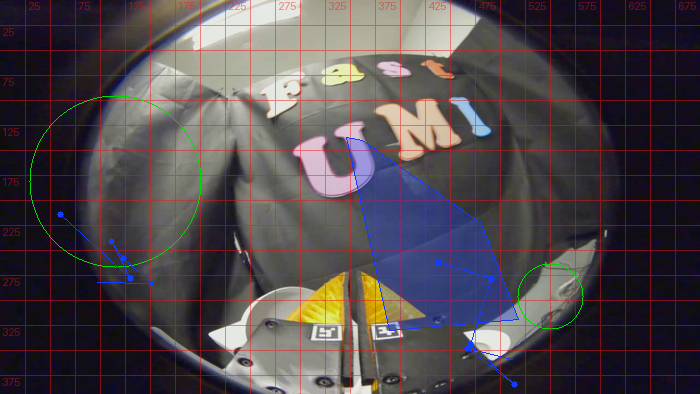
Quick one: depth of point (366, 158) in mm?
650 mm

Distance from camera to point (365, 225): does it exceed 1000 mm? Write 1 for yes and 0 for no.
0

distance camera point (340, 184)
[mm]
646 mm

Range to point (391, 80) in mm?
696 mm

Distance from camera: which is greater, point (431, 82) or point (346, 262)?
point (431, 82)

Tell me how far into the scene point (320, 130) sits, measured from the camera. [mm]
677 mm

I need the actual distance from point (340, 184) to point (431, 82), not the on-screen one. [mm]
820 mm

